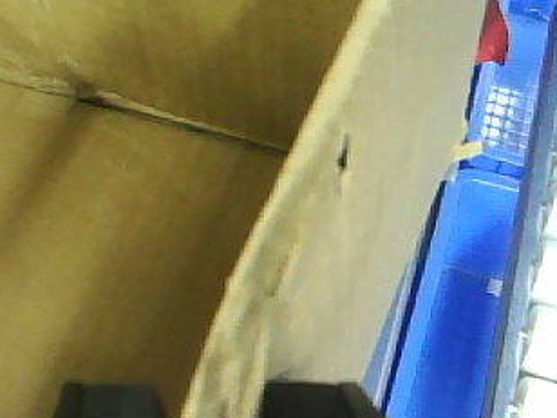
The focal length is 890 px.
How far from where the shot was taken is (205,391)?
0.300 ft

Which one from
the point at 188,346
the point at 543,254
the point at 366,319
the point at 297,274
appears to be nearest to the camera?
the point at 297,274

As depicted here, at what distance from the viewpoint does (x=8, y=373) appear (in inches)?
12.11

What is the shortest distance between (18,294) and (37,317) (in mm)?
12

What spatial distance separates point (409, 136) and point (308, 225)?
0.252 feet

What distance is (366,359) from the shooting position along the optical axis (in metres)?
0.231

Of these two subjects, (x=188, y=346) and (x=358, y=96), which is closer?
(x=358, y=96)

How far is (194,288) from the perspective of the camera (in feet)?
1.074

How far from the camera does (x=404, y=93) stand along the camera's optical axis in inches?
6.29

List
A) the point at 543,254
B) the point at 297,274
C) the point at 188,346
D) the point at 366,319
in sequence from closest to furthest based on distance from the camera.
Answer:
the point at 297,274
the point at 366,319
the point at 188,346
the point at 543,254

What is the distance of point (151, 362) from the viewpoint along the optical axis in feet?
1.022

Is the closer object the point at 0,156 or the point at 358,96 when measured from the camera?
the point at 358,96

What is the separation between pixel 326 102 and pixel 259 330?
0.099 ft

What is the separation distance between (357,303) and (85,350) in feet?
0.527

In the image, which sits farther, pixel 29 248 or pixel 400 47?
pixel 29 248

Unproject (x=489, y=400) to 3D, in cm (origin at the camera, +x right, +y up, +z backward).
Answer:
(9.0, -8.2, -39.4)

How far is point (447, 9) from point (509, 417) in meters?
0.248

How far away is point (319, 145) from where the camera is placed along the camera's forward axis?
4.29 inches

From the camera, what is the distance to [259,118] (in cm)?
34.6

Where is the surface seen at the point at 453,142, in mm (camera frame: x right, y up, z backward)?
(53, 21, -280)

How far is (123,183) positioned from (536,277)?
0.206 meters

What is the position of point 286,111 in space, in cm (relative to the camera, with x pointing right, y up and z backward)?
(0.3, 3.7, -33.5)

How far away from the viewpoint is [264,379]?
4.32 inches
